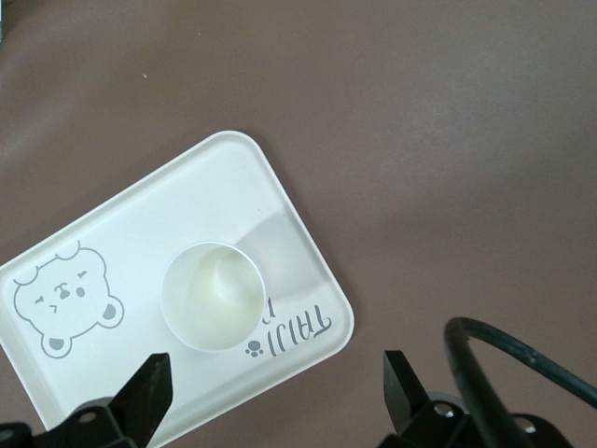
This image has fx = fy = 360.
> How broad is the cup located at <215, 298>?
9.1 centimeters
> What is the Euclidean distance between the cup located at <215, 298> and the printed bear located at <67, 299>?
14.8 centimeters
